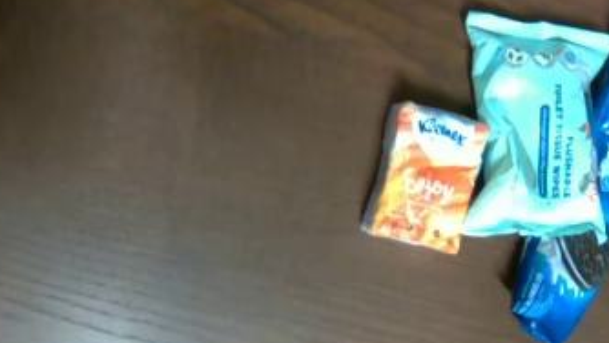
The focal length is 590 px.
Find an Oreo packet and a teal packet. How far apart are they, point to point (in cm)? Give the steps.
Oreo packet: at (567, 261), depth ≈ 33.4 cm
Teal packet: at (538, 59), depth ≈ 31.1 cm
Difference in the image plane ≈ 11.0 cm
Depth difference = 33.4 - 31.1 = 2.3 cm
Total distance = sqrt(difference in the image plane^2 + depth difference^2) = sqrt(11.0^2 + 2.3^2) = 11.2 cm
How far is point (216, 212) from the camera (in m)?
0.327
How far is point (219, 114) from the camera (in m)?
0.320
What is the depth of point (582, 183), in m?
0.314
